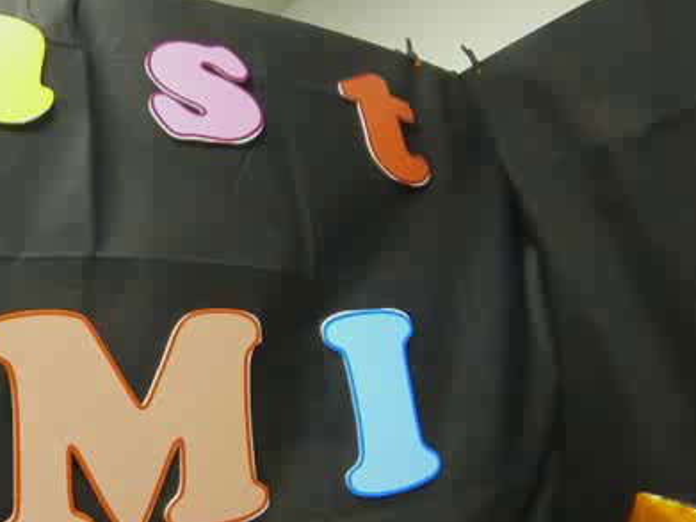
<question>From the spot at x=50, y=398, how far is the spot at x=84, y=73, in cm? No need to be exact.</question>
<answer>54 centimetres</answer>
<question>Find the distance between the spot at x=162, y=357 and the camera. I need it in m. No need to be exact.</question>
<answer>Looks like 0.61 metres.</answer>
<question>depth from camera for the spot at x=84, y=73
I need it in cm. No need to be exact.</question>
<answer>Approximately 74 centimetres.</answer>
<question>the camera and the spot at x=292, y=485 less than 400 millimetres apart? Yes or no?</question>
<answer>no</answer>
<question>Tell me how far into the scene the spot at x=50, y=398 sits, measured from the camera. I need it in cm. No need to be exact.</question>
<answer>It's roughly 51 centimetres from the lens.</answer>
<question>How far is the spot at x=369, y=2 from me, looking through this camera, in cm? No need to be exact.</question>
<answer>227 centimetres.</answer>
